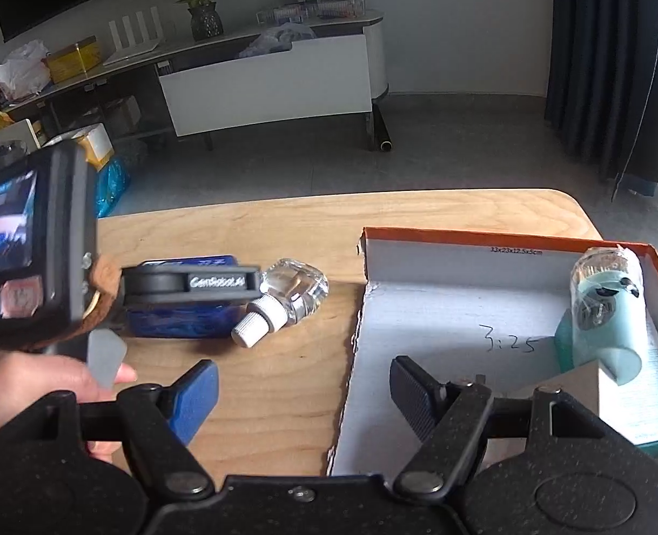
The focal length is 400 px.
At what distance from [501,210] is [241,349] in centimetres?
26.8

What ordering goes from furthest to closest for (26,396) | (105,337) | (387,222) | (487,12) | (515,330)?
(487,12)
(387,222)
(515,330)
(105,337)
(26,396)

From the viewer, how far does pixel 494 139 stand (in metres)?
1.274

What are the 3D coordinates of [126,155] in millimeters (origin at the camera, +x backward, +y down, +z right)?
(-1336, -421, -751)

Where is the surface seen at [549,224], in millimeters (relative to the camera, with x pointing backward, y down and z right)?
(-340, -41, 208)

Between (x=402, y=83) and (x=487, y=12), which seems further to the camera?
(x=402, y=83)

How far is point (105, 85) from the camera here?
1221 millimetres

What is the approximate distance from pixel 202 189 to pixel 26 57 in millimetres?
949

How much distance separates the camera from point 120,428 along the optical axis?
0.255 ft

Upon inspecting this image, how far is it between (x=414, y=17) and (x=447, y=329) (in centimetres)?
137.6

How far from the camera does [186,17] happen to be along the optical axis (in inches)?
47.67

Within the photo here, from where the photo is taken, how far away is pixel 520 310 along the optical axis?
26.4 cm

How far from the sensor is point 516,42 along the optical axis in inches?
48.85

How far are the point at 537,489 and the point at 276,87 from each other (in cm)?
113.8

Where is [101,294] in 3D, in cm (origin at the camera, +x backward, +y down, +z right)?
(-13.2, 1.0, -8.3)

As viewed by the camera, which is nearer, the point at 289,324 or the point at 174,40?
the point at 289,324

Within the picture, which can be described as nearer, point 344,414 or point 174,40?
point 344,414

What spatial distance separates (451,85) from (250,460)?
154.7 cm

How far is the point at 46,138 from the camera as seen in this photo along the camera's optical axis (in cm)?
119.5

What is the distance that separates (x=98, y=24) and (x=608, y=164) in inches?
74.07

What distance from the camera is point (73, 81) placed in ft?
3.714

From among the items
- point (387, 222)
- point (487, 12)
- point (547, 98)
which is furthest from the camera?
point (547, 98)

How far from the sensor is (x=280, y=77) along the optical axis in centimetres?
102.0
